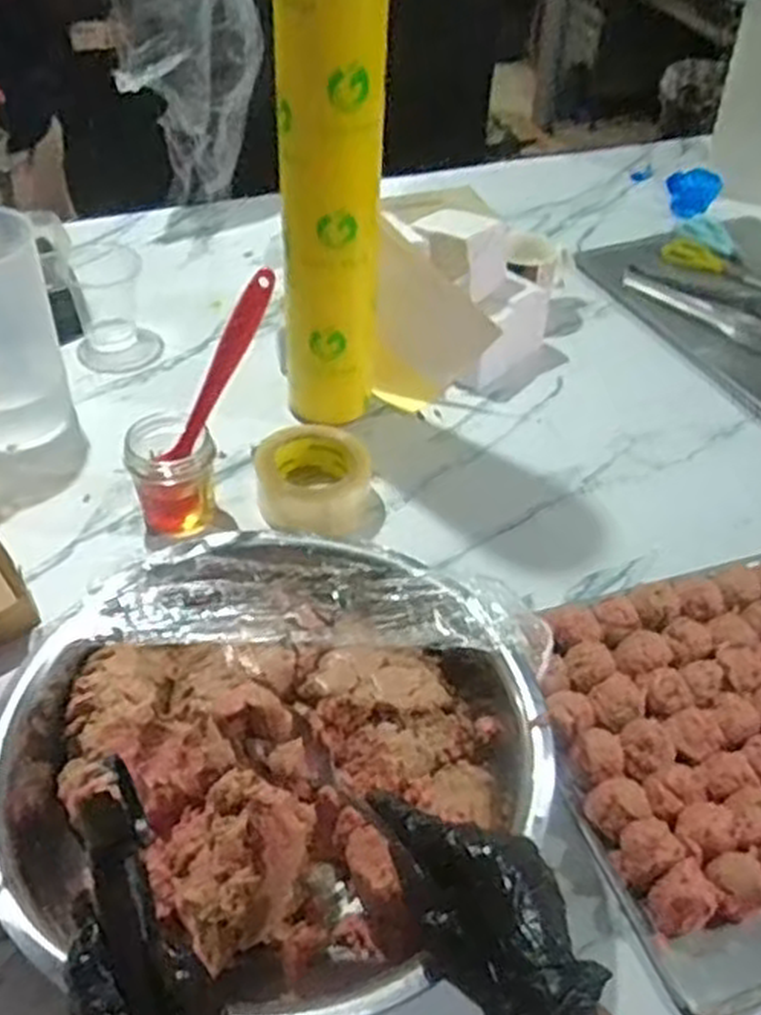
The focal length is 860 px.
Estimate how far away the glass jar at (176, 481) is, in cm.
80.5
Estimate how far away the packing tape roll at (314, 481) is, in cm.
83.6
